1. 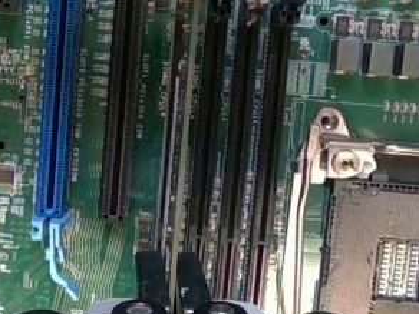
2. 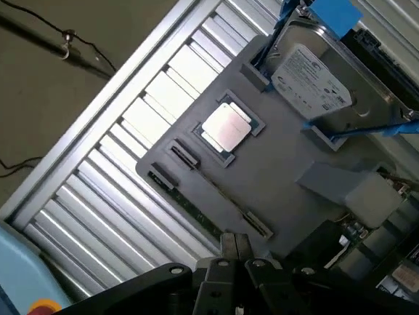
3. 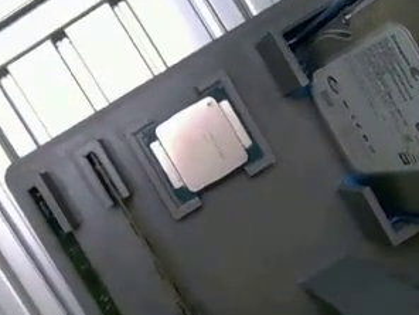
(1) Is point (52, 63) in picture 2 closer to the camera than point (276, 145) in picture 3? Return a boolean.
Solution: false
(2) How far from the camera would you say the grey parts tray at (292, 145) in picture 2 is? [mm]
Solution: 316 millimeters
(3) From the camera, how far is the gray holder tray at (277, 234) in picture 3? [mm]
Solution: 324 millimeters
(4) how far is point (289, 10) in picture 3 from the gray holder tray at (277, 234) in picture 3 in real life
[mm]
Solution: 126 millimeters
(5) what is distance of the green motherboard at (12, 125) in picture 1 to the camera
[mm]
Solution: 182 millimeters
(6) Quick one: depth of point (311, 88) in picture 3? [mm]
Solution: 313 millimeters
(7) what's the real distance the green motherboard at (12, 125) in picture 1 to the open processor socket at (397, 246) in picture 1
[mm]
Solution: 134 millimeters
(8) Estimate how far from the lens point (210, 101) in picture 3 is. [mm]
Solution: 307 millimeters
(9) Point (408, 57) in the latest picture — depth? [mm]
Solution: 215 millimeters
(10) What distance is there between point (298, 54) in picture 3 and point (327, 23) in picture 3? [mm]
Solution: 48 millimeters
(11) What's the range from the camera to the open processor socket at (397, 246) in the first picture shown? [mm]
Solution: 200 millimeters
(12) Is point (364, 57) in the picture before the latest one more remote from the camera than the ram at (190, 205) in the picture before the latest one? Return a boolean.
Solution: false
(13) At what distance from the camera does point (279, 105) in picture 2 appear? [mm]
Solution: 314 millimeters
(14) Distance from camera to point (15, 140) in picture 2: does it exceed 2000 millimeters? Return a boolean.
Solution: false
